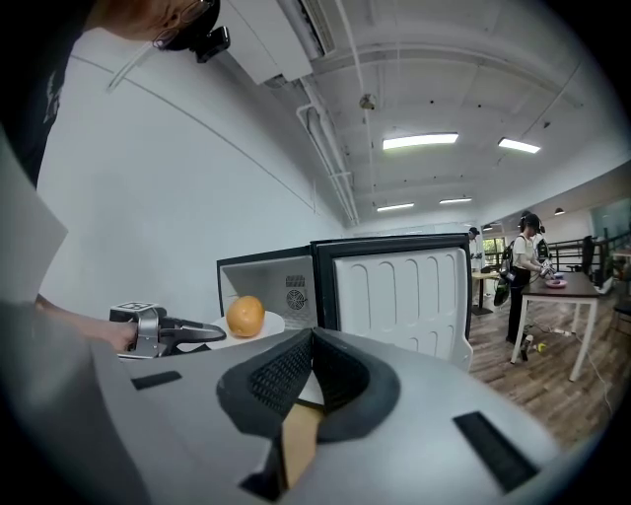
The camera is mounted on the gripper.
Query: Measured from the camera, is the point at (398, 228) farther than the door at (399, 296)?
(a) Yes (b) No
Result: a
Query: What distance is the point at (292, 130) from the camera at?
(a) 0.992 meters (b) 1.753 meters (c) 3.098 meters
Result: b
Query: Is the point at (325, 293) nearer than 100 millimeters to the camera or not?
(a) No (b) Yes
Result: a
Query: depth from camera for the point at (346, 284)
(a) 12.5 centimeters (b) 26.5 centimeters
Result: b
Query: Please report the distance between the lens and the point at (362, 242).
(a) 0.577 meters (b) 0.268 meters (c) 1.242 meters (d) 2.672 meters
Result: b
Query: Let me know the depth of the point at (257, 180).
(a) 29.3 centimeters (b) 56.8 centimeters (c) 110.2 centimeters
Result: c
